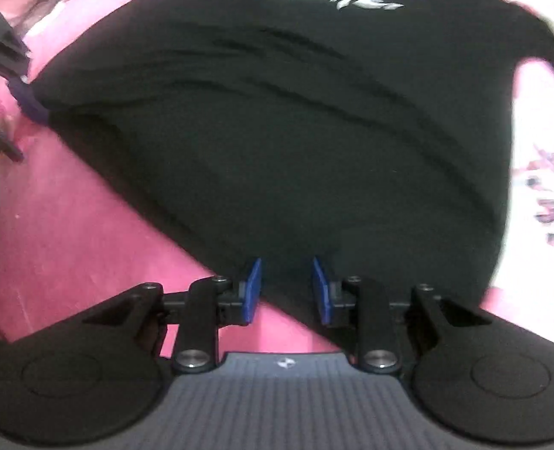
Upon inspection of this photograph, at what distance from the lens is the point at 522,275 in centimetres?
15.6

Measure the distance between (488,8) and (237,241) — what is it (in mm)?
418

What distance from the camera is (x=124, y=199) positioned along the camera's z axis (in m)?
0.19

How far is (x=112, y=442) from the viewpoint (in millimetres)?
37

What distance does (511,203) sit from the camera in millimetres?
176

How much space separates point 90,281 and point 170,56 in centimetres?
20.9

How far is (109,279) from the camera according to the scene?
171 millimetres

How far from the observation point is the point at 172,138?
21.3cm

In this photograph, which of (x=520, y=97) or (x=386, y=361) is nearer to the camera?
(x=386, y=361)

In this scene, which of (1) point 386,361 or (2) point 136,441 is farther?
(1) point 386,361

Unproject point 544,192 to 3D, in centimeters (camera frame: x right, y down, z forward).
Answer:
(20.7, -2.2, 18.1)

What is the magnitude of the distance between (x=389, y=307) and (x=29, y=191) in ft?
0.87

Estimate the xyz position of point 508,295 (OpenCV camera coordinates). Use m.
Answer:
(0.140, 0.045, 0.151)

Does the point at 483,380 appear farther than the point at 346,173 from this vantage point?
No

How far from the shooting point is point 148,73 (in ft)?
0.81

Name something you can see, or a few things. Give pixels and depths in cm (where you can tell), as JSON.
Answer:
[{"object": "pink sheet", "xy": [88, 225], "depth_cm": 18.6}, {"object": "black T-shirt", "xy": [280, 118]}]

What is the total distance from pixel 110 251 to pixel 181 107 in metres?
0.12

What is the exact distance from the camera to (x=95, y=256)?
17.7 centimetres
